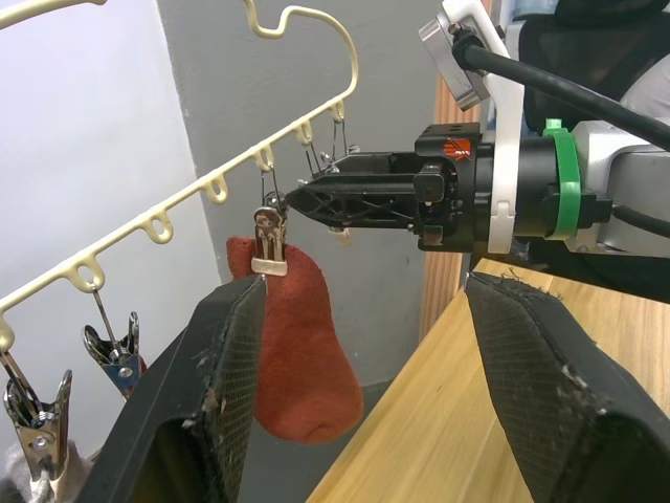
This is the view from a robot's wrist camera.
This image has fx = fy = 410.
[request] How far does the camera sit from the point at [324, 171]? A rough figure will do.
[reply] 21 cm
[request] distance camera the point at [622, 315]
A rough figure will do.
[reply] 46 cm
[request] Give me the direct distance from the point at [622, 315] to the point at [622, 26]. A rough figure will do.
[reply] 72 cm
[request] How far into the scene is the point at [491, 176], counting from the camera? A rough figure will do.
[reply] 18 cm
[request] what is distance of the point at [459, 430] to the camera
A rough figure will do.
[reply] 33 cm
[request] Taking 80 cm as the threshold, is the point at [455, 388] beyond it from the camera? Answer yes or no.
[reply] no
